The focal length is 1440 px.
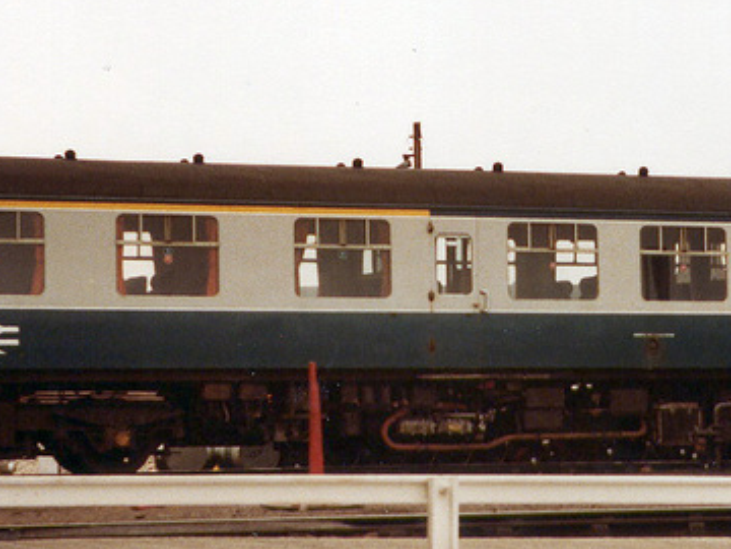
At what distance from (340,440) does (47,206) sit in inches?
167

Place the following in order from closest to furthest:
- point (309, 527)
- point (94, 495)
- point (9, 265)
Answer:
1. point (94, 495)
2. point (309, 527)
3. point (9, 265)

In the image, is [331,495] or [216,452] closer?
[331,495]

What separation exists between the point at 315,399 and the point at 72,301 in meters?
2.84

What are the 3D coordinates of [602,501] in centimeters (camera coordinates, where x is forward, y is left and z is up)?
(694, -115, -110)

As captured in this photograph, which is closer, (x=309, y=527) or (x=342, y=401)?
(x=309, y=527)

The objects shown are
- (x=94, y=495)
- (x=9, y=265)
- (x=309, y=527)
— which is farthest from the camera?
(x=9, y=265)

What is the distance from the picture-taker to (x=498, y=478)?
275 inches

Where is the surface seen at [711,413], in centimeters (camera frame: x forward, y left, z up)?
(1716, -418, -168)

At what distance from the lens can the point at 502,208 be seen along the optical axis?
16.6 metres

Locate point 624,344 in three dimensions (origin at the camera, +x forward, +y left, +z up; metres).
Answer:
(16.63, -3.01, -0.81)

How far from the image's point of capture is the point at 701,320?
16772mm

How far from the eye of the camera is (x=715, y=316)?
16807 mm

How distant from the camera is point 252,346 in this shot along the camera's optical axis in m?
15.9

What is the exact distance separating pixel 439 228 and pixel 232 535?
702cm

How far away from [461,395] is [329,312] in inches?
75.3

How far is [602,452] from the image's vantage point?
1760 cm

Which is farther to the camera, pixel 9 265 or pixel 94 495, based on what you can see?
pixel 9 265

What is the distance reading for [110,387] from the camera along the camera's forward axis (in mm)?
15810

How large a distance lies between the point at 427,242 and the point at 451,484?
966 cm

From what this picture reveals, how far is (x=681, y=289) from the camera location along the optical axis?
16805mm

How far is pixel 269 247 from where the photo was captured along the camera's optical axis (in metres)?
16.0

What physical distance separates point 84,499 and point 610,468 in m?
10.2
